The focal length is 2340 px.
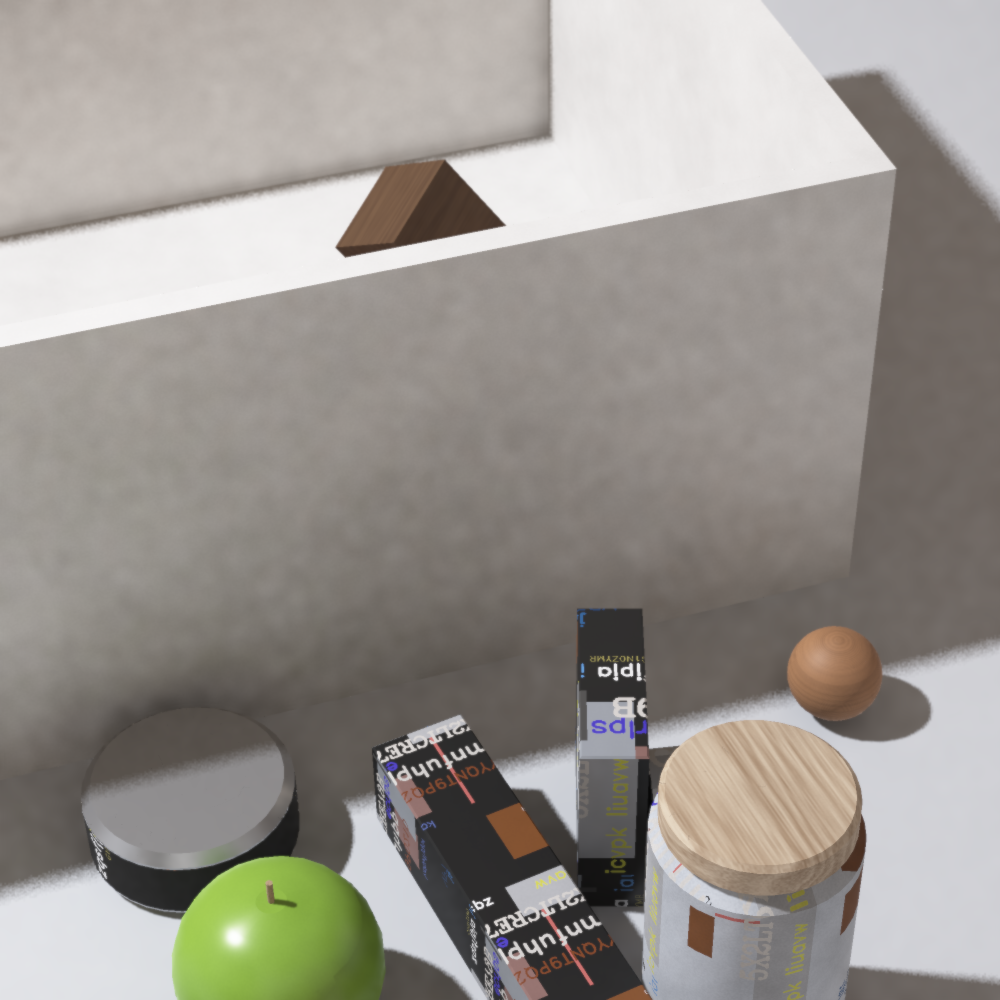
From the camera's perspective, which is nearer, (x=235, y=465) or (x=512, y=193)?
(x=235, y=465)

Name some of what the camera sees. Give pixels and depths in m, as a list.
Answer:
- jar (752, 867): 0.763 m
- ball (834, 673): 0.970 m

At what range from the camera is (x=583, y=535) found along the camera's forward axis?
0.993 metres

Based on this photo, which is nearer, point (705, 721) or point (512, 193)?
point (705, 721)

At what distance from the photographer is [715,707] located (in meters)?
1.004

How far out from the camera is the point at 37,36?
119.7 cm

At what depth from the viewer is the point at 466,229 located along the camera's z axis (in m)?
1.091

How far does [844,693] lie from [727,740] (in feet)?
0.589

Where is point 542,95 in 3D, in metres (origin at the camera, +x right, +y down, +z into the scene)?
(0.024, -0.227, 1.317)

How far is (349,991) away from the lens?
83.5 centimetres

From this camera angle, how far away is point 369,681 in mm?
1010

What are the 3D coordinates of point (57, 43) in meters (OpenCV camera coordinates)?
(-0.227, -0.234, 1.203)

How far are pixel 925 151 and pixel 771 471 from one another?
15.25 inches

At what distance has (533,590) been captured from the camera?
1.005m

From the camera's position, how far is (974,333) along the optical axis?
47.08 inches

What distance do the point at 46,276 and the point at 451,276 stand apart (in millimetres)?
421

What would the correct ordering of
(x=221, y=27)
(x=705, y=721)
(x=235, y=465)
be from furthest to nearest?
(x=221, y=27) → (x=705, y=721) → (x=235, y=465)

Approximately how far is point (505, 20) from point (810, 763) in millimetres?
605
